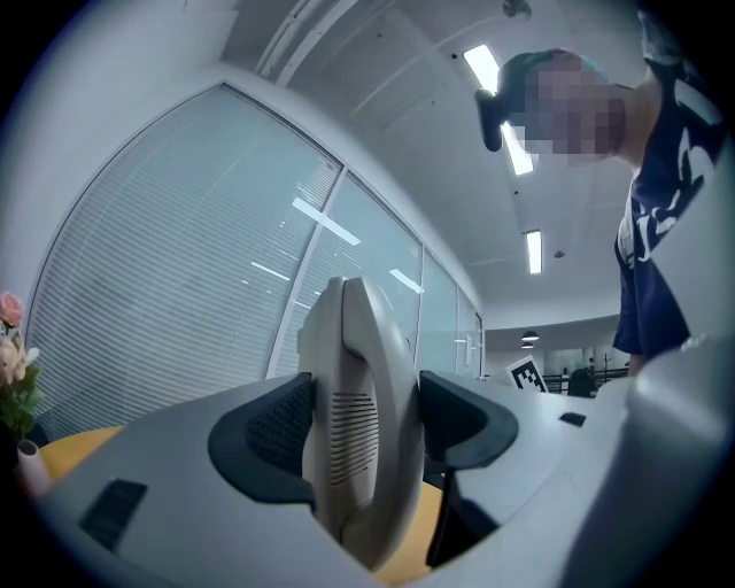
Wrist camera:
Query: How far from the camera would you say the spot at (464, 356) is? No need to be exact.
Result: 2.4 m
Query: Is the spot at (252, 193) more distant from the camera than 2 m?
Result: No
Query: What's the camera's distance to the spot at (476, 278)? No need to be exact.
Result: 3.3 m
